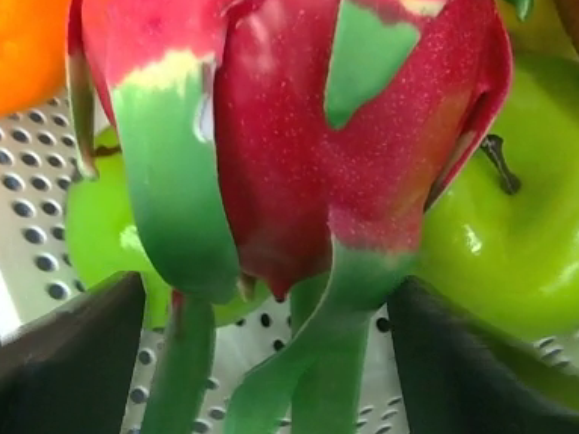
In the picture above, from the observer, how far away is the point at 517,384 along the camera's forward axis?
80 millimetres

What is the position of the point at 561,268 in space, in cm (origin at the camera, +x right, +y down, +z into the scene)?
(6.6, 1.3, 14.5)

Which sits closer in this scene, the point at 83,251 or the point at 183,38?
the point at 183,38

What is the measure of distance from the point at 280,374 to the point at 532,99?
0.09 meters

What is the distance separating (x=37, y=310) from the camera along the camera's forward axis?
194mm

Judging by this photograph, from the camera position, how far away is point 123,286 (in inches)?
5.02

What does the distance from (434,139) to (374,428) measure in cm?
11.4

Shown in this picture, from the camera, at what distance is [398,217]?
108 mm

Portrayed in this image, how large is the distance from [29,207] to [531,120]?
6.81 inches

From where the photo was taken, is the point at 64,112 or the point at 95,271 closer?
the point at 95,271

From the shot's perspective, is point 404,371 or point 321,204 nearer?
point 321,204

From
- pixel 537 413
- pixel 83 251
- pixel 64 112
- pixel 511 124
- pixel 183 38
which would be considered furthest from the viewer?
pixel 64 112

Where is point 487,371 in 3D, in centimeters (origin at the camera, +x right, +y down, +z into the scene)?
(2.9, 2.3, 8.7)

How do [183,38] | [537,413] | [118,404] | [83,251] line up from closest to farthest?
[537,413], [183,38], [118,404], [83,251]

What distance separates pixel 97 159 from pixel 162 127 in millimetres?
100

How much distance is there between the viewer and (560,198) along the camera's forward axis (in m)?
0.14

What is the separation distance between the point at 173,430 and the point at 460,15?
9.3cm

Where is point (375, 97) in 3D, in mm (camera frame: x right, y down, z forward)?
(14, -19, 97)

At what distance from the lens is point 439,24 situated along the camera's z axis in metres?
0.10

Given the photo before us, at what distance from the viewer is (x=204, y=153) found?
0.09 metres

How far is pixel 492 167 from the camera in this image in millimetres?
151

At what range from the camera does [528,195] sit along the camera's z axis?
0.15 m
